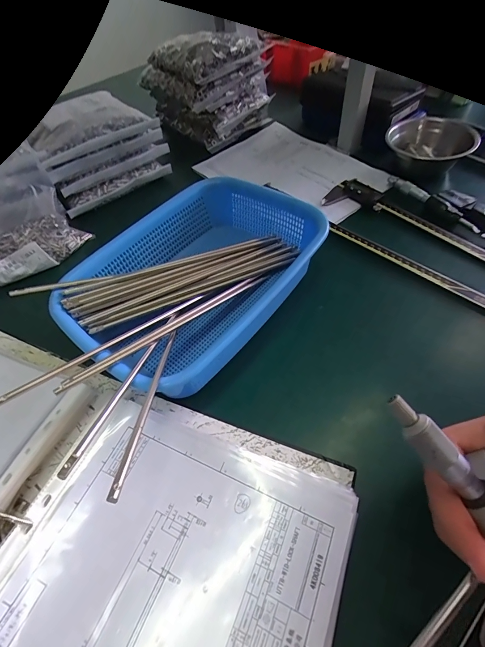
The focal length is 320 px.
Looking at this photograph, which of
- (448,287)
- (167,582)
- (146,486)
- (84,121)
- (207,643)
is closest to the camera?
(207,643)

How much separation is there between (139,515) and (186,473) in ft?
0.151

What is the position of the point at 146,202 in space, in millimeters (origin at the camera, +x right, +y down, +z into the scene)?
(-179, -226, 596)

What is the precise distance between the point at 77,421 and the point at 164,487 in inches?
4.94

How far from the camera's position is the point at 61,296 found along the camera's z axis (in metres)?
0.335

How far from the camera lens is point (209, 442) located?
0.278 meters

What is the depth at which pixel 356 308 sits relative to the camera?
18.99 inches

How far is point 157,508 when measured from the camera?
0.255m

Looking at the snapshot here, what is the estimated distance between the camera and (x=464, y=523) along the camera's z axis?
0.175 metres

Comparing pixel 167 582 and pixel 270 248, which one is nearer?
pixel 167 582

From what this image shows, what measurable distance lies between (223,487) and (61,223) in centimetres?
43.2

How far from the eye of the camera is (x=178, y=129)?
2.091 feet

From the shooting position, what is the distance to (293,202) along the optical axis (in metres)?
0.382

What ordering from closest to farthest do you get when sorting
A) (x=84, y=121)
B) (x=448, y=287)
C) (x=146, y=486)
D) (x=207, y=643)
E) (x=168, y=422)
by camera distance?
1. (x=207, y=643)
2. (x=146, y=486)
3. (x=168, y=422)
4. (x=448, y=287)
5. (x=84, y=121)

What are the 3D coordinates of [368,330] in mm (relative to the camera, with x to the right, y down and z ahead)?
(201, 12, 508)

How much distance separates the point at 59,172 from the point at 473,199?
58.2 cm

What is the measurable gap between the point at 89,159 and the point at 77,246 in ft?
0.442

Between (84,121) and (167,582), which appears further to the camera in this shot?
(84,121)

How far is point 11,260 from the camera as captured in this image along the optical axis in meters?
0.438

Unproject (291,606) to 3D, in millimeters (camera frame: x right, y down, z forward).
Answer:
(32, 186, 211)

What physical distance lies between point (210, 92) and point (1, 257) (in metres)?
0.412

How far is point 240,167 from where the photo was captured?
56.9cm

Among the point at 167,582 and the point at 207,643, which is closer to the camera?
the point at 207,643
